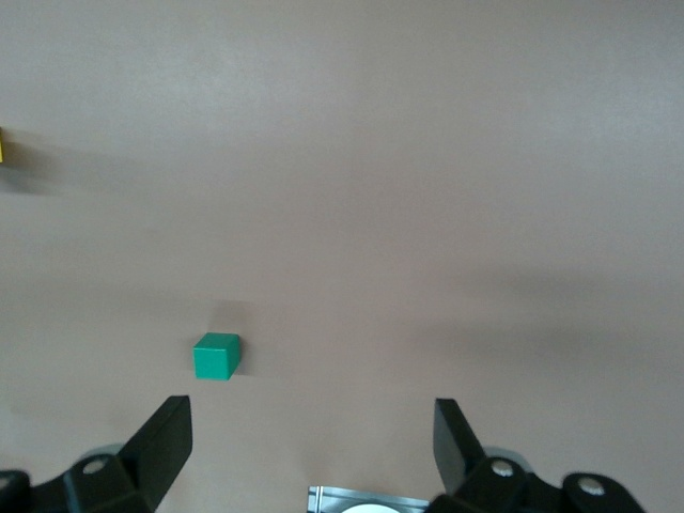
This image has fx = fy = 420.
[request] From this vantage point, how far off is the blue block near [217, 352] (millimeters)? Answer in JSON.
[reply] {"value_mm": 570}
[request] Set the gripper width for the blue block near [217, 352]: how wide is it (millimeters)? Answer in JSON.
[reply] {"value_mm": 64}
